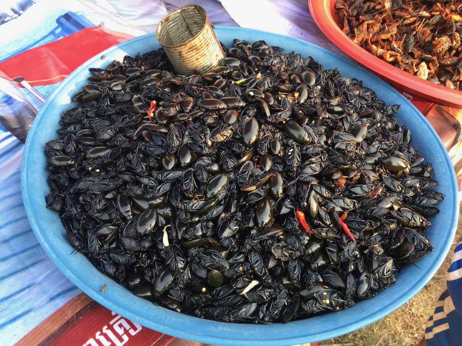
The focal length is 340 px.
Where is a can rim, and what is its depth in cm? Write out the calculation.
Location: (175, 13)
Endpoints: (156, 38), (206, 12)
Size in the image = √((206 - 156)² + (38 - 12)²) = 56 px
Real size ≈ 8.0 cm
Depth = focal length · real size / size in the image = 340 · 8.0 / 56 = 48.6 cm
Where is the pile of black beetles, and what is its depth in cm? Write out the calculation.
Location: (239, 183)
Endpoints: (48, 156), (436, 211)
Size in the image = √((436 - 48)² + (211 - 156)²) = 392 px
Real size ≈ 40.9 cm
Depth = focal length · real size / size in the image = 340 · 40.9 / 392 = 35.5 cm
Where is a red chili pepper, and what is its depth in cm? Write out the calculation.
Location: (303, 221)
Endpoints: (297, 209), (310, 235)
Size in the image = √((310 - 297)² + (235 - 209)²) = 29 px
Real size ≈ 2.8 cm
Depth = focal length · real size / size in the image = 340 · 2.8 / 29 = 32.8 cm
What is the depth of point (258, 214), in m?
0.330
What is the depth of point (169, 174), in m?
0.344
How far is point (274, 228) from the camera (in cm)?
32.9
